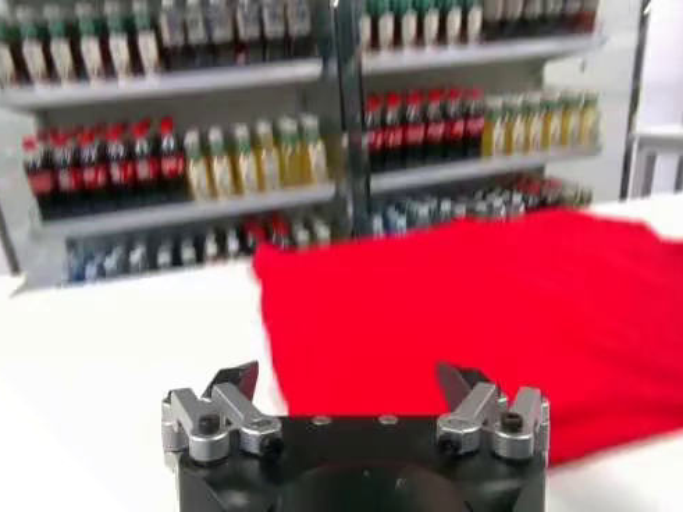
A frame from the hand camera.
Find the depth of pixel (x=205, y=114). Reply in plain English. Roughly 45.3 inches.
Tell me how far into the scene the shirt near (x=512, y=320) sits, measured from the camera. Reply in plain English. About 13.9 inches from the camera.
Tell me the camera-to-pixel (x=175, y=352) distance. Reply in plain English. Maybe 13.3 inches.
